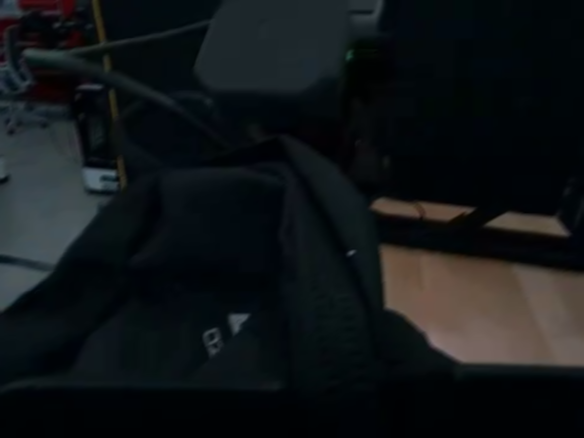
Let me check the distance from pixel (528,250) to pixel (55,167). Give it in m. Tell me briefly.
approx 4.02 meters
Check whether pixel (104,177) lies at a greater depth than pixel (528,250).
Yes
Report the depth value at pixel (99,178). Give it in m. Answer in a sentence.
That's 3.11 meters.
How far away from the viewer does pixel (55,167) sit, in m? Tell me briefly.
About 3.61 meters from the camera.
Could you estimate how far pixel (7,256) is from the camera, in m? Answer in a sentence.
It's about 2.26 meters away.
